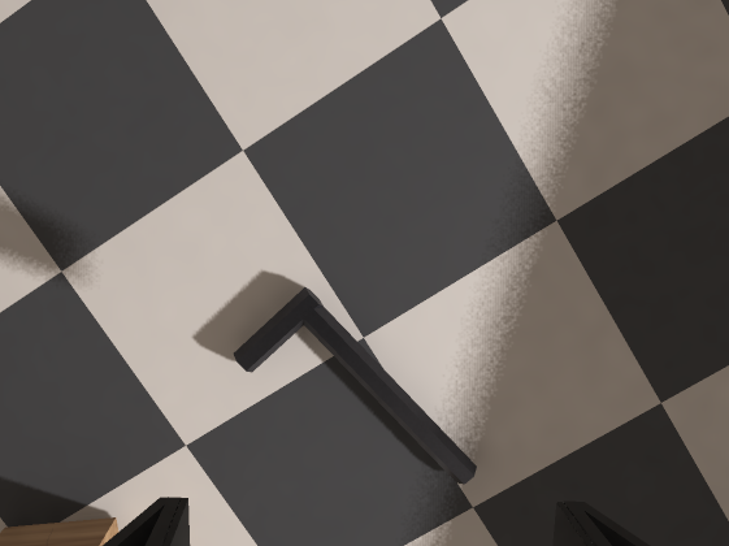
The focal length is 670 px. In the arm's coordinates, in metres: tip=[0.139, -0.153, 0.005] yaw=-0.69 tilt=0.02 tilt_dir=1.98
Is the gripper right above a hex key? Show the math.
Hex key: pixel (360, 369)
Going straight down, the gripper lands at: (359, 418)
Gap right in the image ≈ -0.001 m
Gap up in the image ≈ 0.015 m
Image right, in the arm's axes = (cos(yaw), sin(yaw)) = (cos(-0.69), sin(-0.69)) = (0.771, -0.637)
Image up, in the arm's axes = (-sin(yaw), cos(yaw)) = (0.637, 0.771)
Move = gap right × image right + gap up × image up = -0.001 × (0.771, -0.637) + 0.015 × (0.637, 0.771) = (0.009, 0.012) m
Goal = tip + move = (0.139, -0.153) + (0.009, 0.012) = (0.148, -0.141) m
Distance to move = √(0.009² + 0.012²) = 0.015 m
Lined up (within 0.02 m)? 0.015 < 0.02, so yes
